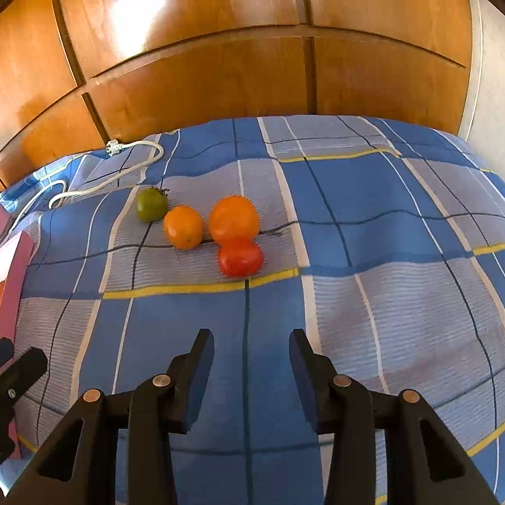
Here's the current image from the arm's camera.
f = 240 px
Question: To pass between the larger orange at pixel x=233, y=218 and the green tomato at pixel x=151, y=202 without going around either, which side of the green tomato at pixel x=151, y=202 should the fingers skim past, right or left?
Answer: right

Question: Imagine arms parked at each side of the frame. Which arm, right or left, would need to stretch more to reach the green tomato at pixel x=151, y=202?
Answer: right

